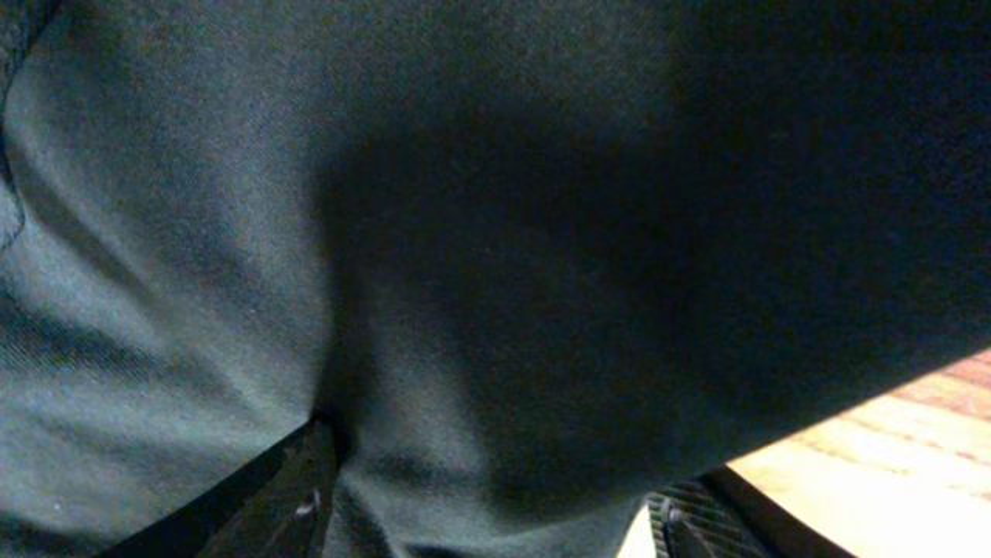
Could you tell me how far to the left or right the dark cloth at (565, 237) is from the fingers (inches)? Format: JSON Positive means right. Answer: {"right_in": 0.5}
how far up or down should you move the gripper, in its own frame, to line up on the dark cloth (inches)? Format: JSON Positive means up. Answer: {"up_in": 1.7}
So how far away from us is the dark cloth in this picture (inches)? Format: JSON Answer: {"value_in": 3.1}
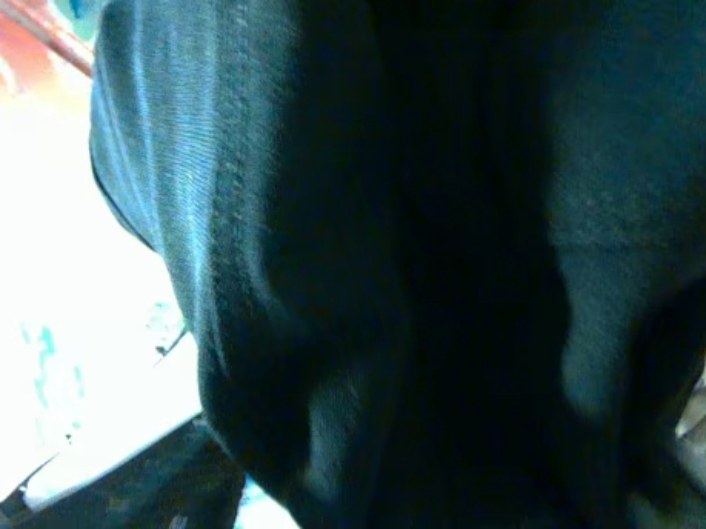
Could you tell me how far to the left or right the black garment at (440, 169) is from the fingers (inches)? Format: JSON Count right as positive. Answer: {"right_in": 0.1}
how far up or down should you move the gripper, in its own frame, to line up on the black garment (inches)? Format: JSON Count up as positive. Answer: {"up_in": 2.0}
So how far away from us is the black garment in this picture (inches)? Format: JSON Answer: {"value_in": 3.0}
